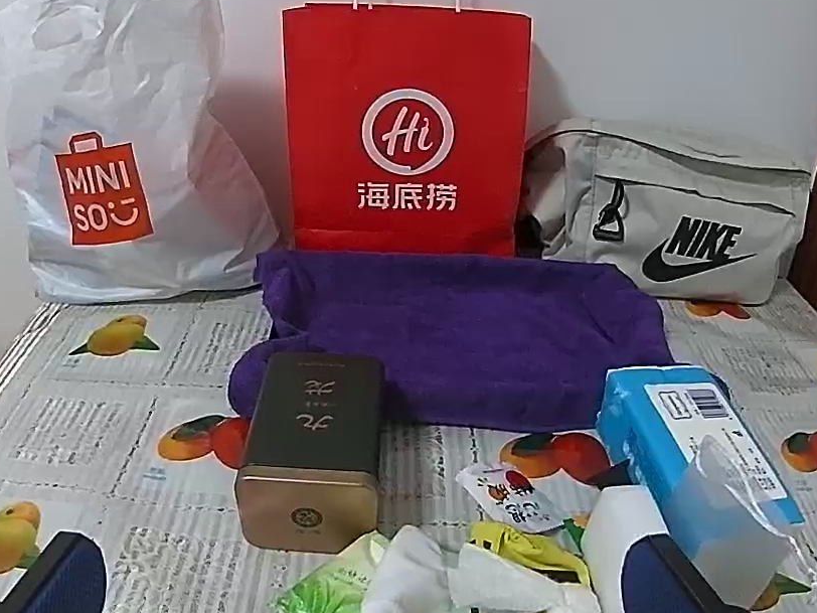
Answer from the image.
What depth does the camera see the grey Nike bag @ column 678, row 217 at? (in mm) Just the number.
571
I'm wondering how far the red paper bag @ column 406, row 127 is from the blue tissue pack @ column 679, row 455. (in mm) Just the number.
376
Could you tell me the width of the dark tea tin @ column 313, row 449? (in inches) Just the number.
3.0
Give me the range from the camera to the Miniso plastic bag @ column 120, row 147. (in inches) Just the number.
18.4
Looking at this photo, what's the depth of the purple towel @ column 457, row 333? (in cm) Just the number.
54.9
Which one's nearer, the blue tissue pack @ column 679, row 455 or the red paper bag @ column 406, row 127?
blue tissue pack
